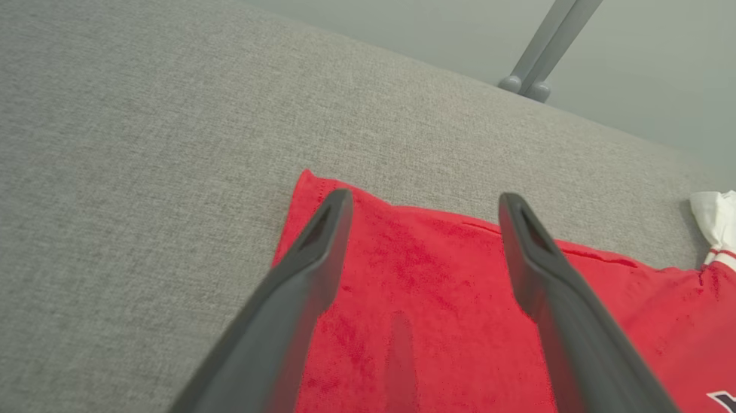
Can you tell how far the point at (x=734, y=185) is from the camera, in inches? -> About 11.9 in.
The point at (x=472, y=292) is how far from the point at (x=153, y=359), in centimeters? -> About 12.0 cm.
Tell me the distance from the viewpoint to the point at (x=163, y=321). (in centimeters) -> About 13.4 cm.
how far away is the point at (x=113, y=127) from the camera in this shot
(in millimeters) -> About 174 mm.
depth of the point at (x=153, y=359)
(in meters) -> About 0.127 m.
